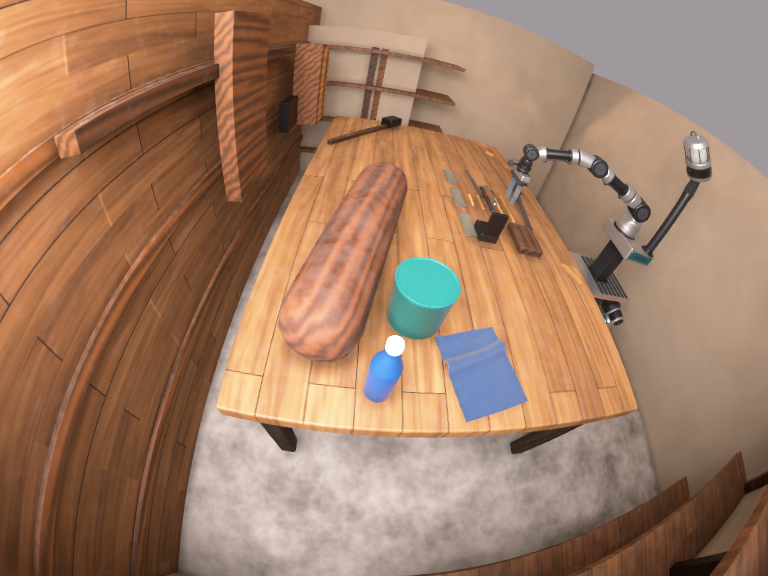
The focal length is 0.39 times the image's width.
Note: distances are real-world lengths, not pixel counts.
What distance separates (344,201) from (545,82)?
9.570 feet

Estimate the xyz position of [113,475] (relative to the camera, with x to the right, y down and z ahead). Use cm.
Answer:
(-78.1, 54.1, 47.2)

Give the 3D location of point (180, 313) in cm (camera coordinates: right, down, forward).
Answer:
(-78.5, 9.8, 95.6)

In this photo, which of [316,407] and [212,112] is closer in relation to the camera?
[316,407]

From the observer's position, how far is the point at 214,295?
4.157ft

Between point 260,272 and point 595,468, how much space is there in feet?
6.664

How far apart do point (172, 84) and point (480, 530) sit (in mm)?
1977

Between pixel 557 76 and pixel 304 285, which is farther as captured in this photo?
pixel 557 76

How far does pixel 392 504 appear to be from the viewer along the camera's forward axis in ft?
3.485

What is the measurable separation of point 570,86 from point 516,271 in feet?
9.219

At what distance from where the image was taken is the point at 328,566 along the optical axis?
825 mm

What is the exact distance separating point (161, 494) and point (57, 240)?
37.66 inches

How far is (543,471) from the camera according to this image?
1219 millimetres

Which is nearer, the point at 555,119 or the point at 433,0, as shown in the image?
the point at 433,0

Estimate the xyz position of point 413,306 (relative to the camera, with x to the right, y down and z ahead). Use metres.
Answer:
(0.068, 0.043, 0.684)

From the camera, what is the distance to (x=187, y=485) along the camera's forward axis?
35.70 inches

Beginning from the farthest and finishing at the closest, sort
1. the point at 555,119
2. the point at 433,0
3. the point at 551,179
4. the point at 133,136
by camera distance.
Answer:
the point at 551,179, the point at 555,119, the point at 433,0, the point at 133,136

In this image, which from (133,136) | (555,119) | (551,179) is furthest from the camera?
(551,179)

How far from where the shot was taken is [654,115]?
1.406 metres

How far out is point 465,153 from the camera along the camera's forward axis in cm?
181.3

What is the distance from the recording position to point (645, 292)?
1662mm

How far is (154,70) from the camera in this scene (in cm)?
48.9

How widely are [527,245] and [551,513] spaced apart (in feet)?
4.538
